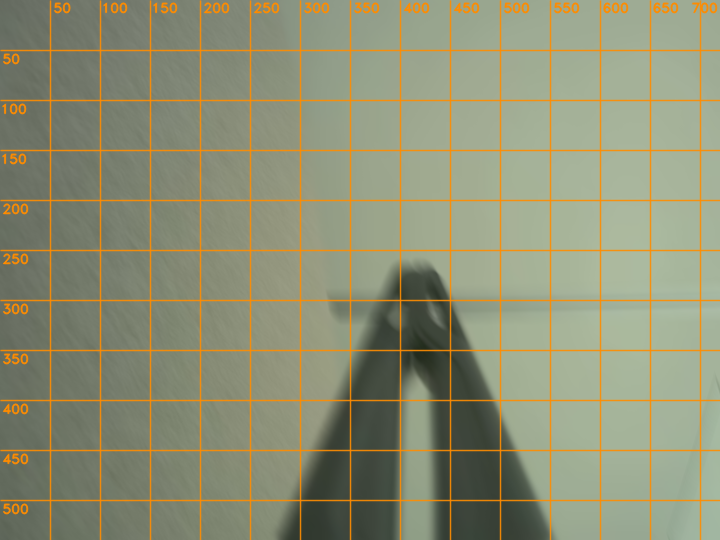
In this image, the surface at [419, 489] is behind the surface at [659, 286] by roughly 30.9 cm.
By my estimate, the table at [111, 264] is 18.5 cm from the camera.
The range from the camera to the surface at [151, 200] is 20.7 cm.
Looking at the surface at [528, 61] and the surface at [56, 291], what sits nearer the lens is the surface at [56, 291].
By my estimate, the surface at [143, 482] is 20.1 cm from the camera.
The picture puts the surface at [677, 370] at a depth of 82.1 cm.
